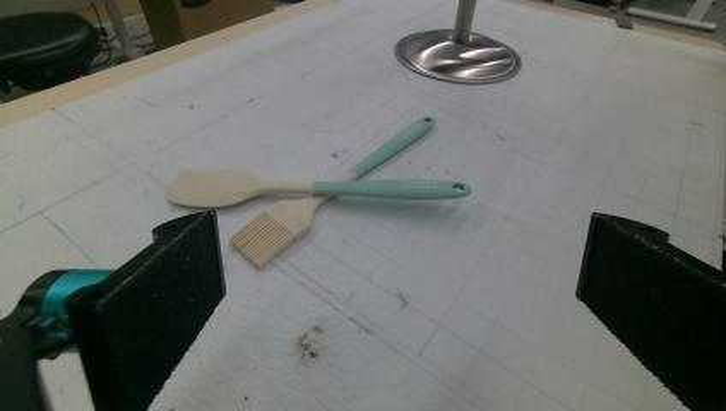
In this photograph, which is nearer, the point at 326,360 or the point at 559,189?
the point at 326,360

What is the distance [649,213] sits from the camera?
264mm

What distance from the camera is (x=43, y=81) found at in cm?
93.7

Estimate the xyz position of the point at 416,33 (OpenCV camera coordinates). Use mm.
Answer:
(69, -220, 474)

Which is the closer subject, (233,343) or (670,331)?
(670,331)

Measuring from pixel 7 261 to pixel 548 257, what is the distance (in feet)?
1.07

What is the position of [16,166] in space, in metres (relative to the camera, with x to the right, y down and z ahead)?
(-0.262, -0.029, 0.279)

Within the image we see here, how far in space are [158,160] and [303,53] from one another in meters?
0.22

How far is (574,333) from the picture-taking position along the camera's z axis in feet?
0.65

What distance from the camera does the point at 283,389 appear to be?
6.82 inches

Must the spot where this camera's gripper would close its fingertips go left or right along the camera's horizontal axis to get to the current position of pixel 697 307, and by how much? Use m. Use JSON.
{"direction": "right", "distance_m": 0.045}

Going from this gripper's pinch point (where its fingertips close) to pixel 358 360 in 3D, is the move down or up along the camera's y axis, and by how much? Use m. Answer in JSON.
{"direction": "down", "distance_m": 0.070}

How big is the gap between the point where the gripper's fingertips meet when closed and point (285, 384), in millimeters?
109

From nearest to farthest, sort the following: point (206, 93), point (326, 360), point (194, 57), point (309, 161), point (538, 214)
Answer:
point (326, 360) → point (538, 214) → point (309, 161) → point (206, 93) → point (194, 57)

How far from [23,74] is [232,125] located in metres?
0.94

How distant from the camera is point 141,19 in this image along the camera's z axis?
1.99 meters

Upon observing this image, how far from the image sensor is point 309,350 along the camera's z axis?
187 millimetres

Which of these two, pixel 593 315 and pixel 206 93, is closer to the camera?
pixel 593 315

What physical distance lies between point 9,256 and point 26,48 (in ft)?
3.22

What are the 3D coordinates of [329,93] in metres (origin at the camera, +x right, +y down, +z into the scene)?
(-0.034, -0.112, 0.372)

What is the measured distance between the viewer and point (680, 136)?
336 millimetres

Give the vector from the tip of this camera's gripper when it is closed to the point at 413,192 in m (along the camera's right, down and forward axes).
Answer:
(0.024, -0.016, 0.135)

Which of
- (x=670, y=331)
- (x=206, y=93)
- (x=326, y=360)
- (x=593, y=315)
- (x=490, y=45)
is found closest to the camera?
(x=670, y=331)

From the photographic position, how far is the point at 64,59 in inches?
36.50

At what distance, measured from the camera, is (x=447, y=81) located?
0.40m

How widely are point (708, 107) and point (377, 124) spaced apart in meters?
0.34

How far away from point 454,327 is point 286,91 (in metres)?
0.28
